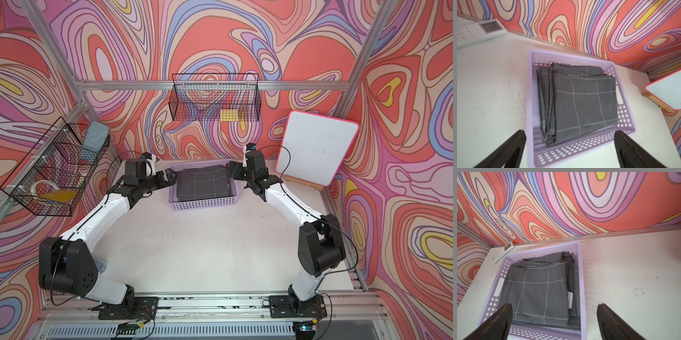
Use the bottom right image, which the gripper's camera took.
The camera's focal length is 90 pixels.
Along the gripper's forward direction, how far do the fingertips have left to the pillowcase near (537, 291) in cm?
17.0 centimetres or so.
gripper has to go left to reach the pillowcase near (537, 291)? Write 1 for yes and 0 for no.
1
